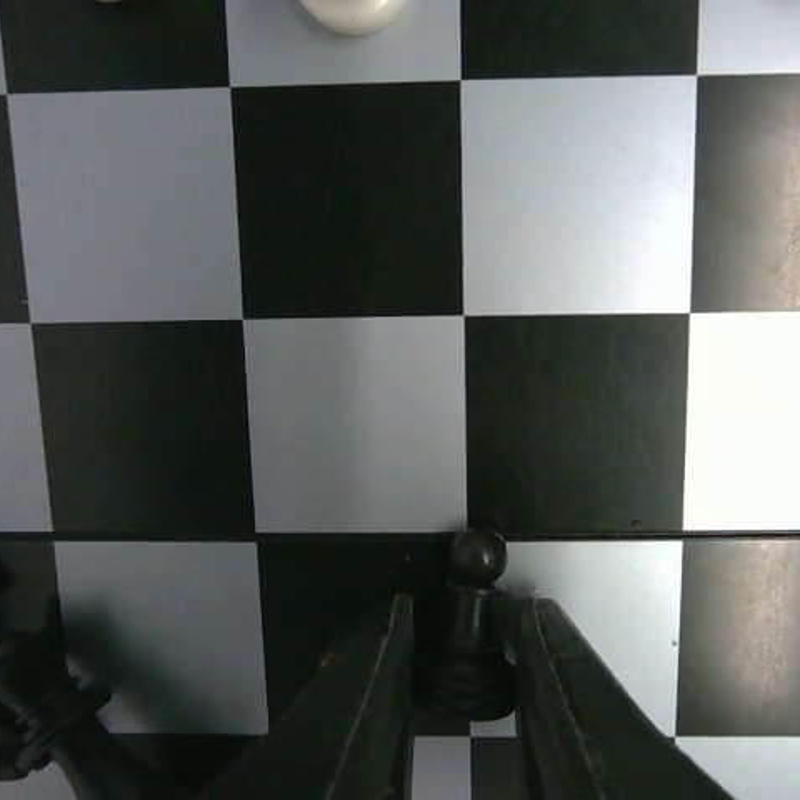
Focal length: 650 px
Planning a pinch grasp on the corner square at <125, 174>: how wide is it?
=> approx. 3cm
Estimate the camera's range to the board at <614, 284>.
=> approx. 9cm
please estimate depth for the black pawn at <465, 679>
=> approx. 9cm
